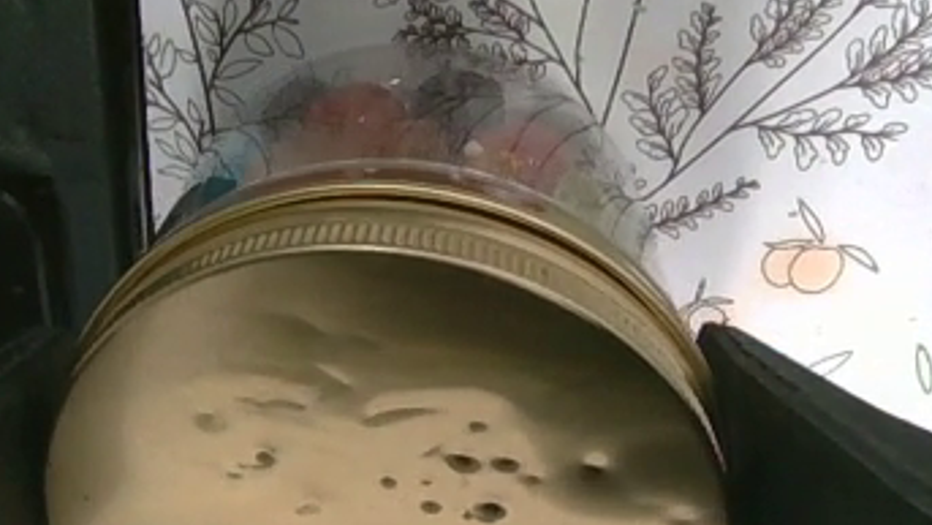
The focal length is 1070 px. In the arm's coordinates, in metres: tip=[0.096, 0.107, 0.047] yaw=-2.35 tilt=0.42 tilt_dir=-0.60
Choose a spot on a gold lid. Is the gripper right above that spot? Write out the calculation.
Gold lid: at (384, 488)
Going straight down, the gripper lands at: (388, 350)
Offset right in the image ≈ 0.004 m
Offset up in the image ≈ 0.006 m, after correcting for the viewing angle (in raw pixels, the point is below the landing spot)
Image right, in the arm's axes = (cos(yaw), sin(yaw)) = (cos(-2.35), sin(-2.35)) = (-0.703, -0.711)
Image up, in the arm's axes = (-sin(yaw), cos(yaw)) = (0.711, -0.703)
Move = offset right * image right + offset up * image up = 0.004 * (-0.703, -0.711) + 0.006 * (0.711, -0.703) = (0.001, -0.007) m
Goal = tip + move = (0.096, 0.107) + (0.001, -0.007) = (0.097, 0.100) m
Distance to move = sqrt(0.001^2 + (-0.007)^2) = 0.007 m
Lined up (within 0.02 m)? 0.007 < 0.02, so yes
